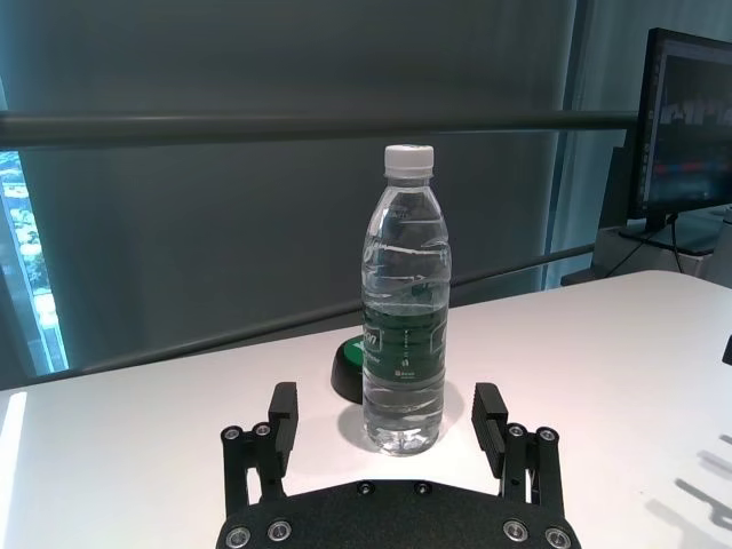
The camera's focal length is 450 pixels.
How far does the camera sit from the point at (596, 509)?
Its depth is about 11.8 inches.
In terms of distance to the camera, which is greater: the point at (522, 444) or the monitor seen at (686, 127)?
The monitor seen at (686, 127) lies farther out.
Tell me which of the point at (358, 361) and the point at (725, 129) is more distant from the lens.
The more distant is the point at (725, 129).
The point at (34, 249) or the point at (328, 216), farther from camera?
Probably the point at (328, 216).
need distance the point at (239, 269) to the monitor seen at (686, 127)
My estimate is 38.9 inches.
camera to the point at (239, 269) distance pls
Approximately 38.4 inches.
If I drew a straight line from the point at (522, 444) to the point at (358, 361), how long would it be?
I get 10.8 inches.
